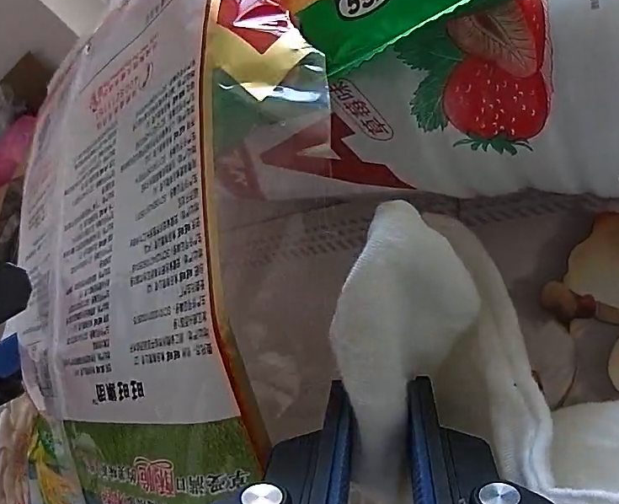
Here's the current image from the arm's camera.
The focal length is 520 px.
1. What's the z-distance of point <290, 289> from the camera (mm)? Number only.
169
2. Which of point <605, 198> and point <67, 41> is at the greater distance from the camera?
point <67, 41>
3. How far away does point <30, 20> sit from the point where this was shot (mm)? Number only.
1039
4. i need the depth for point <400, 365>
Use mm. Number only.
104
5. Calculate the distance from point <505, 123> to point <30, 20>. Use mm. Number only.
1302
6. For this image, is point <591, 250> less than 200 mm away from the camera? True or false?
true
